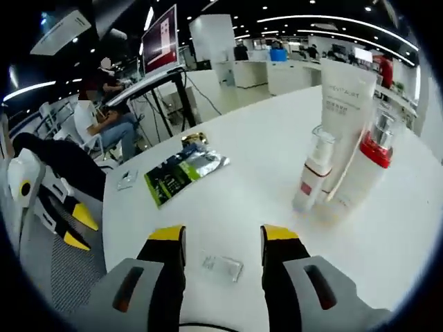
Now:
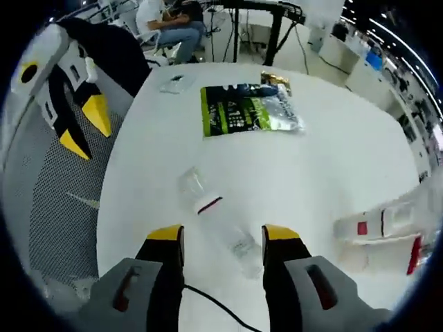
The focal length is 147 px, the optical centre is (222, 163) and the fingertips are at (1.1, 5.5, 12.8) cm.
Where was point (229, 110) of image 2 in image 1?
[167, 181]
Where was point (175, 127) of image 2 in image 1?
[138, 210]
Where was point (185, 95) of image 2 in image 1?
[135, 185]
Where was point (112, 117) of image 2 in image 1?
[94, 218]
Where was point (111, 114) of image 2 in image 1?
[92, 215]
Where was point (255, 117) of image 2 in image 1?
[185, 176]
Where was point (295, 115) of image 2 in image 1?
[216, 156]
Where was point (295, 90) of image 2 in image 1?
[211, 137]
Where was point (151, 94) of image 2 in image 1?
[113, 195]
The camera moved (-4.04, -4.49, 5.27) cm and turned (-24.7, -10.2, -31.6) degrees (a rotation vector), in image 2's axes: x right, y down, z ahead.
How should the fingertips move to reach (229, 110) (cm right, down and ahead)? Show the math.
Same point in image 1: (167, 181)
Lens distortion: too large to triangulate
Depth ≈ 20.3 cm
Right of the camera ≈ 1.0 cm
Down from the camera ≈ -7.7 cm
From the fingertips = (right, down, depth) - fingertips = (1.0, -7.7, 20.3) - (1.1, 5.5, 12.8) = (-0.1, -13.2, 7.5) cm
Would the fingertips close on that exact spot? no
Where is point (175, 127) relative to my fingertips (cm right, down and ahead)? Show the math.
Same point in image 1: (138, 210)
Lens distortion: too large to triangulate
Depth ≈ 19.1 cm
Right of the camera ≈ -6.5 cm
Down from the camera ≈ -4.9 cm
From the fingertips = (right, down, depth) - fingertips = (-6.5, -4.9, 19.1) - (1.1, 5.5, 12.8) = (-7.6, -10.4, 6.3) cm
Would the fingertips close on that exact spot? no
